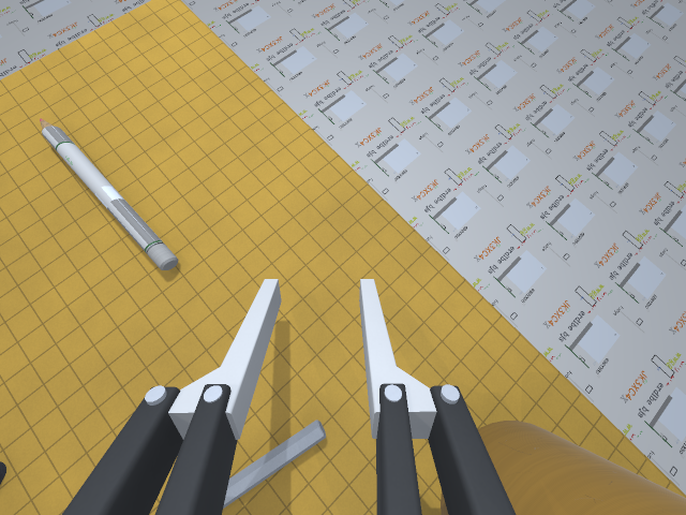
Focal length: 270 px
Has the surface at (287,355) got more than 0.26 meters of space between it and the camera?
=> no
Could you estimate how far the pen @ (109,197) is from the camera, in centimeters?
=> about 14.1 centimeters
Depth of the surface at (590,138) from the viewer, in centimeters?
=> about 93.4 centimeters
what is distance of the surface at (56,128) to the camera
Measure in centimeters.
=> about 15.2 centimeters
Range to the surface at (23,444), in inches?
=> about 4.7 inches
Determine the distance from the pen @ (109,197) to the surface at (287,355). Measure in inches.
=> about 4.9 inches
